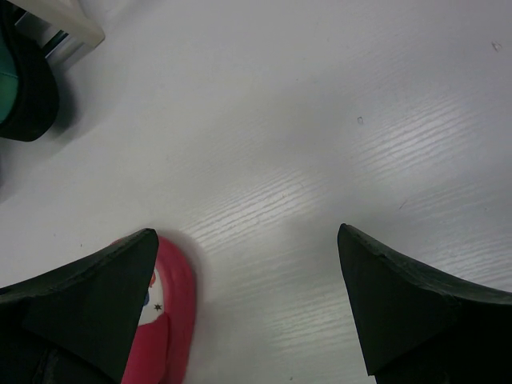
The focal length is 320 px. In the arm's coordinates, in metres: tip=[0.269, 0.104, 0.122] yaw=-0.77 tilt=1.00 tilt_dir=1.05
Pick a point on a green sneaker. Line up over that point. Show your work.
Green sneaker: at (29, 94)
Spot straight below the gripper: (300, 228)
Offset right in the image ≈ -0.218 m
Offset up in the image ≈ 0.119 m
Image right, in the arm's axes = (cos(yaw), sin(yaw)) = (cos(-0.77), sin(-0.77)) = (0.718, -0.696)
Image up, in the arm's axes = (-sin(yaw), cos(yaw)) = (0.696, 0.718)
Move = offset right × image right + offset up × image up = -0.218 × (0.718, -0.696) + 0.119 × (0.696, 0.718) = (-0.074, 0.237) m
Goal = tip + move = (0.269, 0.104) + (-0.074, 0.237) = (0.195, 0.341) m
Distance to move = √((-0.074)² + 0.237²) = 0.248 m
Lined up before moving (within 0.02 m)? 0.248 ≥ 0.02, so no
